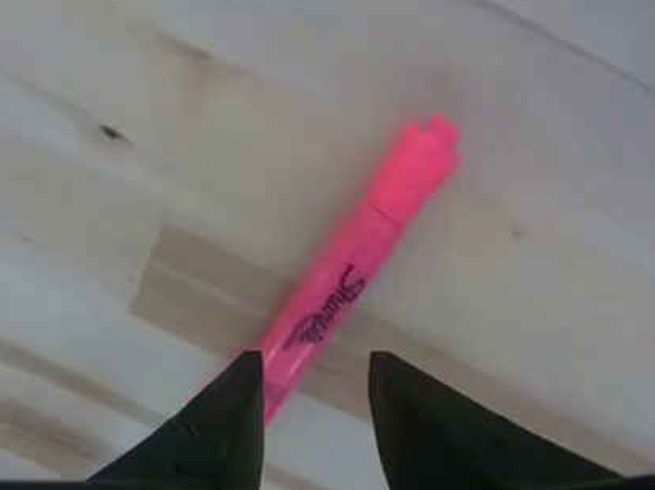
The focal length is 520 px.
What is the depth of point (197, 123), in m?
0.153
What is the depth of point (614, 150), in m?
0.141
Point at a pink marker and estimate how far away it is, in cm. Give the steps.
Location: (358, 264)
Edges: (323, 248), (369, 282)
Apparent span = √((369 - 323)² + (282 - 248)²) = 57 px
Real span ≈ 1.7 cm
Distance from the camera = focal length · real span / apparent span = 520 · 1.7 / 57 = 15.5 cm
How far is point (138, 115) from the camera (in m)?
0.154
